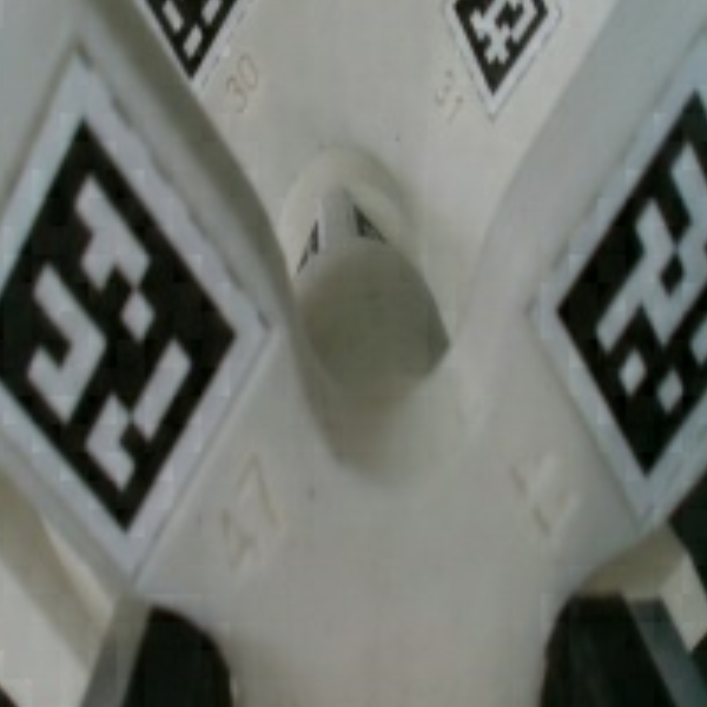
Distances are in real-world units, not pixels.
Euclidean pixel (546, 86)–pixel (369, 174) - 5.5 cm.
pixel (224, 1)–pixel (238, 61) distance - 1.0 cm.
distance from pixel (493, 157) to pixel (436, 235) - 2.1 cm.
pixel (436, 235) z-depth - 17.4 cm.
